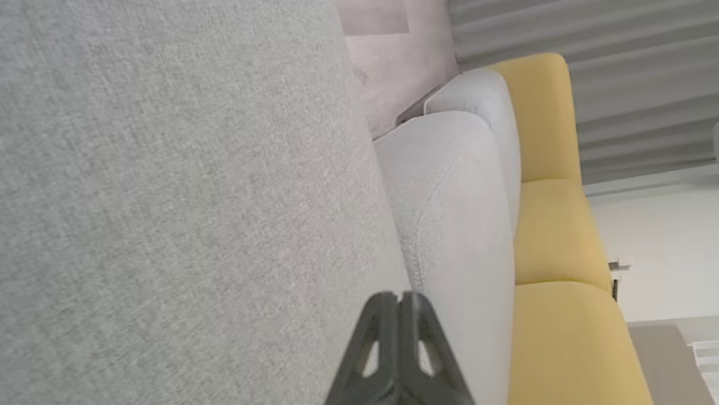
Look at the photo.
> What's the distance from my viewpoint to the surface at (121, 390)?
Looks like 0.14 m.
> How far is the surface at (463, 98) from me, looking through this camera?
Roughly 1.85 m.
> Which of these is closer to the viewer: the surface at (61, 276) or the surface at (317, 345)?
The surface at (61, 276) is the nearer one.
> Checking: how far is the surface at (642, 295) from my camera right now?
I'd say 1.99 m.
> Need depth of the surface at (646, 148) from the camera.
Close to 3.39 m.
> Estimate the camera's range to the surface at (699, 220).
Around 2.53 m.
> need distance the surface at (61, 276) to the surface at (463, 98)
It's about 1.81 m.
